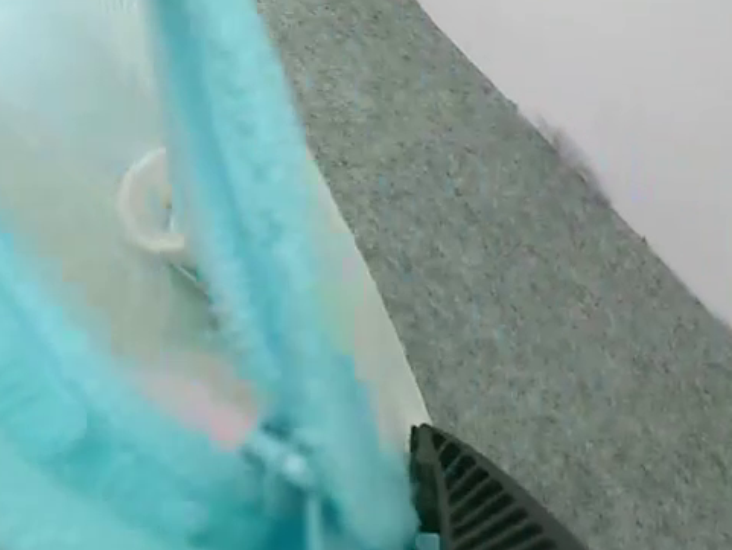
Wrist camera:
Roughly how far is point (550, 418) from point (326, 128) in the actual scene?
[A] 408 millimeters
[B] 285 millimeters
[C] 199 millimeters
C
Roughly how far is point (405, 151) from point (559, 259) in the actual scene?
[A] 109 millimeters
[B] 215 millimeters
A
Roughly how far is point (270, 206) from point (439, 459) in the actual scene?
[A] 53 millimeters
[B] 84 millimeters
A
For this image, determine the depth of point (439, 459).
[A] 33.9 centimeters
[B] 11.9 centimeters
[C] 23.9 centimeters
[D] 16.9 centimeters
B
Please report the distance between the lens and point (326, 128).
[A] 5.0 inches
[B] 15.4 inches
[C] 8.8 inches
B
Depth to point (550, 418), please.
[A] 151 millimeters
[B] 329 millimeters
B
